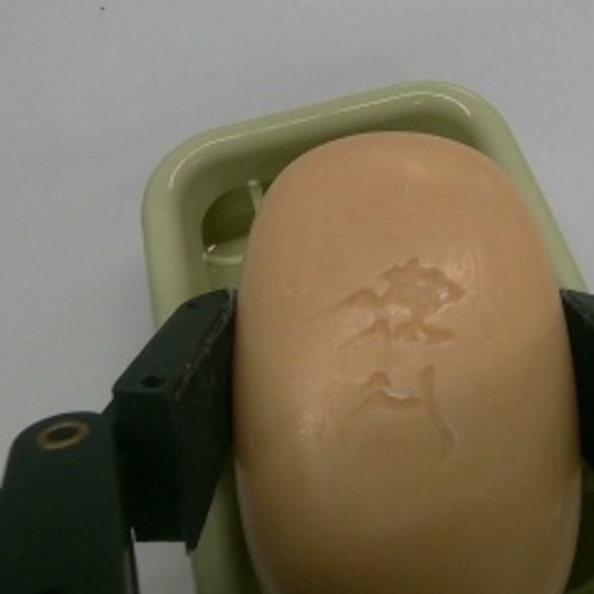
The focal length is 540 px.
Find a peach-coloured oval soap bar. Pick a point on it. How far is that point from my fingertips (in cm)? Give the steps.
Where the fingertips would meet: at (390, 328), depth ≈ 11.2 cm
Peach-coloured oval soap bar: at (409, 473), depth ≈ 7.0 cm
Forward = object depth - fingertip depth = 7.0 - 11.2 = -4.2 cm
Right of the fingertips ≈ -0.1 cm
Down from the fingertips ≈ 1.7 cm
Total distance = √(forward² + right² + down²) = √((-4.2)² + (-0.1)² + 1.7²) = 4.5 cm
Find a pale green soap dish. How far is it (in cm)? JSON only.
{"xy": [211, 179], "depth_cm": 12.4}
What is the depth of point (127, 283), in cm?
14.4
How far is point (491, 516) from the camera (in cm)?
7.0
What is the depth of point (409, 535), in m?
0.069
